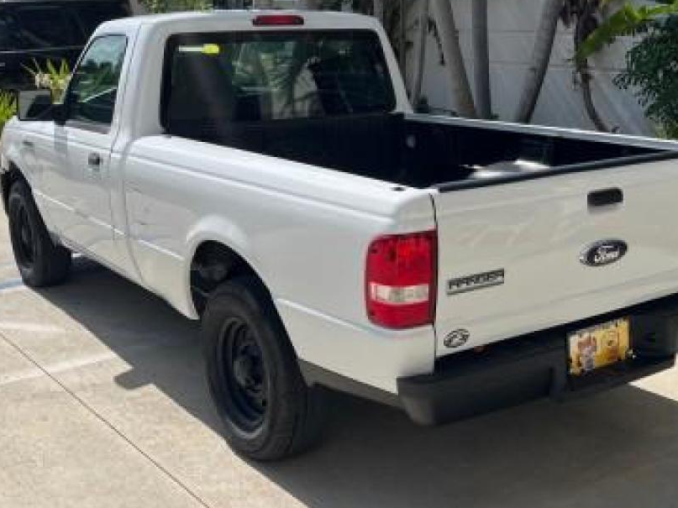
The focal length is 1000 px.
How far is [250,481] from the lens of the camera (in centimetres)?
411

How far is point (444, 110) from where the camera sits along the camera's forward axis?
13.7 m

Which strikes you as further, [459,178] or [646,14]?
[646,14]

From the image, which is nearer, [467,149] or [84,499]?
[84,499]

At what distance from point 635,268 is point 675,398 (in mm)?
1257

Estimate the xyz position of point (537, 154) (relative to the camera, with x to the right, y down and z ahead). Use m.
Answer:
(1.00, -0.50, 5.01)

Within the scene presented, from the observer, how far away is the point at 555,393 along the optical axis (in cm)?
364

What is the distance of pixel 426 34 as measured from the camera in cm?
1380

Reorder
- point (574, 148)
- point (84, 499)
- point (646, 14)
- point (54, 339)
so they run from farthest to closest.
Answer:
point (646, 14) → point (54, 339) → point (574, 148) → point (84, 499)

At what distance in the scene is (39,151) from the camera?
6.06m

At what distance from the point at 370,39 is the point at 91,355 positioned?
7.69ft

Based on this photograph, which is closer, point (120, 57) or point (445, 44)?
point (120, 57)

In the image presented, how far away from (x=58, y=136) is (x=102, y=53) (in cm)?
57

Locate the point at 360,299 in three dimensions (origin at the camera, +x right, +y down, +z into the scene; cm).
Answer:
(7, 15, 335)

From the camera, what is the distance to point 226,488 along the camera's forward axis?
13.3ft

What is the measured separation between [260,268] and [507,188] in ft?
3.32

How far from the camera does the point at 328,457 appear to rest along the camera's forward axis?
4.32 metres

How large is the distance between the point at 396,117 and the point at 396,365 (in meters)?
2.58

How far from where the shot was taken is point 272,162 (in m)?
3.95

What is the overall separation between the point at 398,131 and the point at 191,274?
1.66 meters

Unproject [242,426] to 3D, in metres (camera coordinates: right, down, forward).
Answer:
(-0.41, 0.73, 4.30)

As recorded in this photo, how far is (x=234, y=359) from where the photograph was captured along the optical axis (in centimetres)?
435

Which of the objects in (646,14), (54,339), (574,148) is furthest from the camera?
(646,14)
